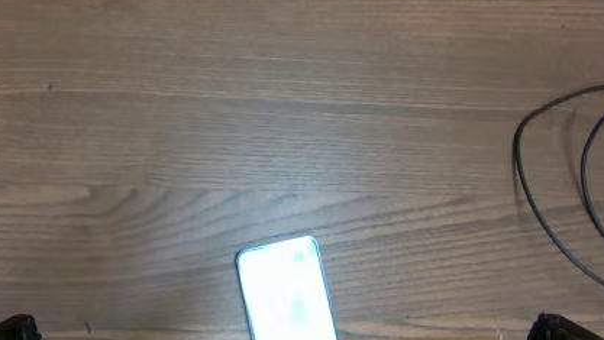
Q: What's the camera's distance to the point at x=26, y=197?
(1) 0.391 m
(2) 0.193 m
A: 1
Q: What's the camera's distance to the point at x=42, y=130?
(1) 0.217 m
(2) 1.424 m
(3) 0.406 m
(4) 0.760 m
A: 3
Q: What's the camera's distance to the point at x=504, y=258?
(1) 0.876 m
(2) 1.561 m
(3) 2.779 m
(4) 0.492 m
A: 4
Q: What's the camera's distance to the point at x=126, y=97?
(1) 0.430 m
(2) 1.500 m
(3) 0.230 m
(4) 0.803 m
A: 1
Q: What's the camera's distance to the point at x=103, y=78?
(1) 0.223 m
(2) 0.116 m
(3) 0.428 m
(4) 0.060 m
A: 3
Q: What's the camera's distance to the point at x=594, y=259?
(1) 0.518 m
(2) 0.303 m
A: 1
